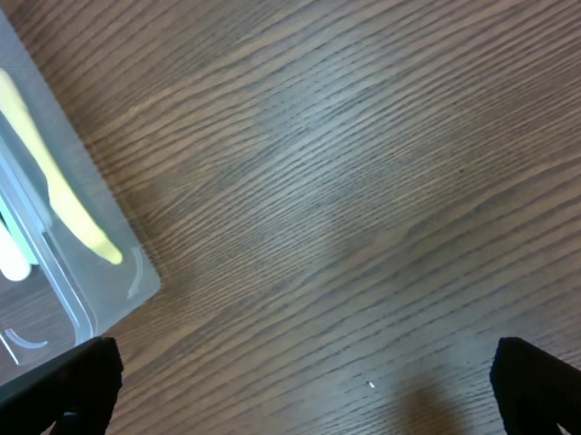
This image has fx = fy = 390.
The spot at (x=86, y=270) appears at a camera distance of 31.3 cm.
Relative to the camera, the spot at (x=446, y=185) sits at a depth of 25.0 cm.
The depth of the spot at (x=29, y=317) is 33.1 cm.
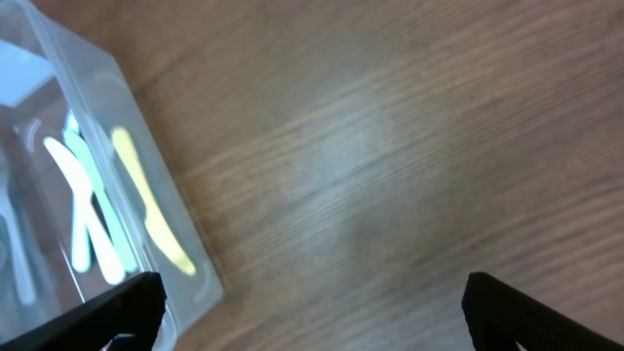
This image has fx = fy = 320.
The spot at (x=437, y=54) appears at a camera distance of 27.4 cm.
Relative to the camera, the spot at (x=404, y=258) sits at a depth of 27.4 cm.
The depth of the spot at (x=555, y=110) is 25.1 cm.
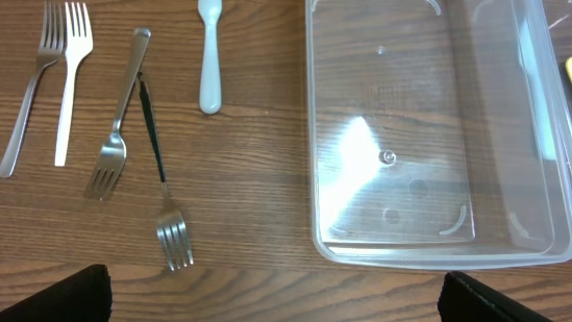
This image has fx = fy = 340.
The spot at (x=50, y=168) appears at a camera distance of 31.7 cm.
Relative to the camera, the spot at (x=569, y=278) sits at a depth of 32.6 cm.
The depth of the spot at (x=244, y=256) is 31.0 cm.
